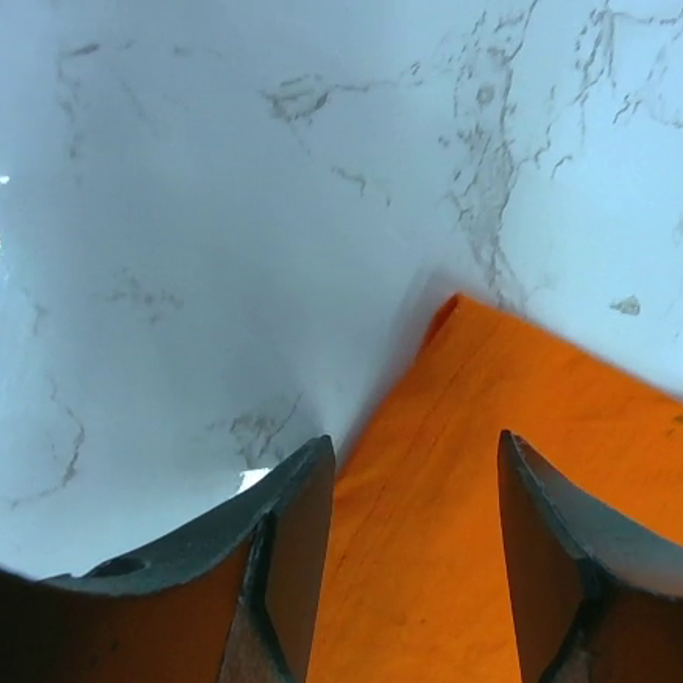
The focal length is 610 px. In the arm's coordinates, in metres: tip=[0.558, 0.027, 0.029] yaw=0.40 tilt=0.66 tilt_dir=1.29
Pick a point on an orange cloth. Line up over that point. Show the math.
Orange cloth: at (415, 660)
Spot straight below the gripper: (390, 425)
Error right in the picture ≈ 0.008 m
Error up in the picture ≈ -0.090 m
Picture right, in the arm's axes = (cos(yaw), sin(yaw)) = (cos(0.40), sin(0.40)) = (0.921, 0.389)
Picture up, in the arm's axes = (-sin(yaw), cos(yaw)) = (-0.389, 0.921)
Move = error right * picture right + error up * picture up = 0.008 * (0.921, 0.389) + (-0.090) * (-0.389, 0.921) = (0.042, -0.080) m
Goal = tip + move = (0.558, 0.027) + (0.042, -0.080) = (0.600, -0.053) m
Length of the move = sqrt(0.042^2 + (-0.080)^2) = 0.090 m
Lined up already (within 0.02 m)? 0.090 >= 0.02, so no
